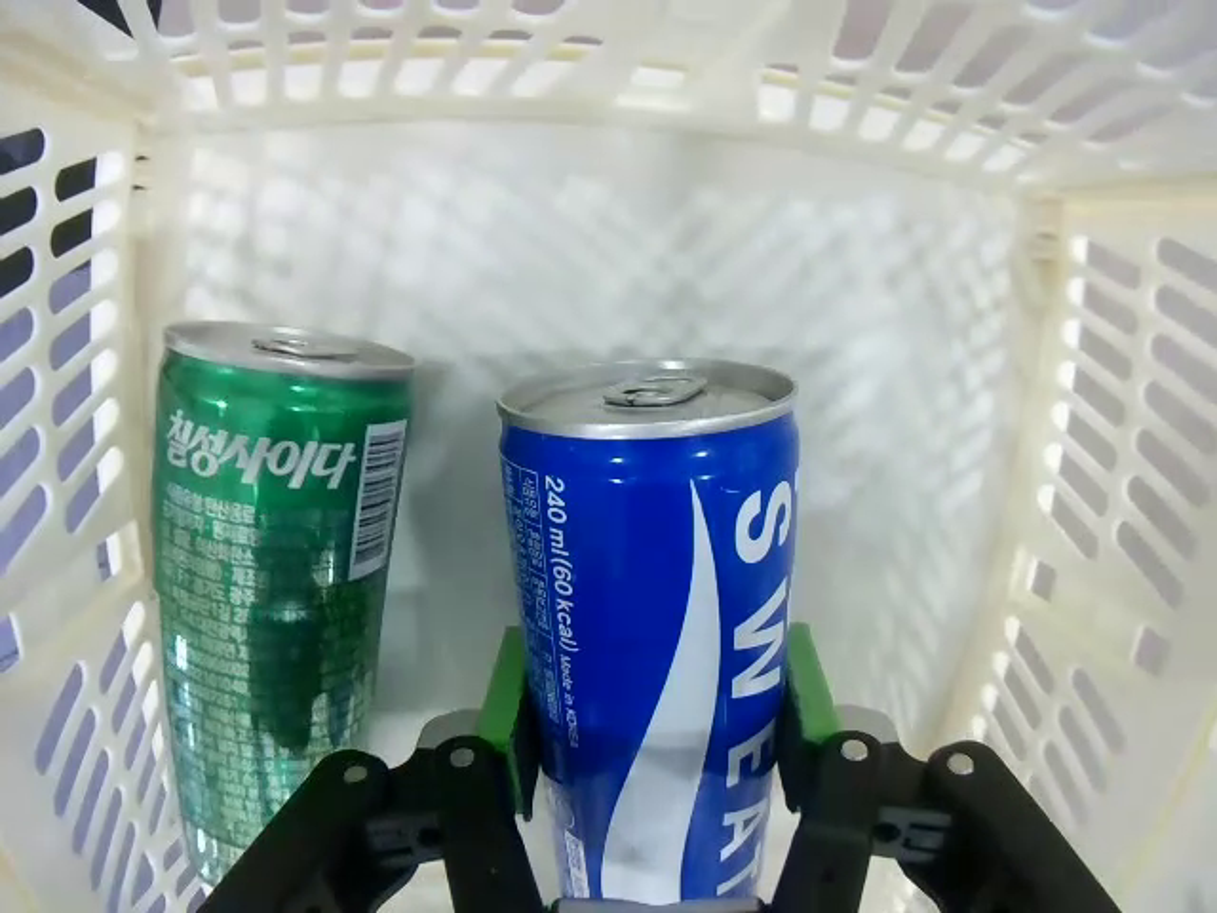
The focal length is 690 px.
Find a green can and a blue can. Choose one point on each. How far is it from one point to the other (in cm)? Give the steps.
Green can: pixel (276, 573), depth ≈ 11.2 cm
Blue can: pixel (656, 573), depth ≈ 9.8 cm
Offset across the image ≈ 6.6 cm
Depth offset = 11.2 - 9.8 = 1.4 cm
Total distance = sqrt(offset across the image^2 + depth offset^2) = sqrt(6.6^2 + 1.4^2) = 6.7 cm
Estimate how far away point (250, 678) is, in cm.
11.5
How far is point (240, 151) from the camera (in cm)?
13.1
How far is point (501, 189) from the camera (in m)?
0.14
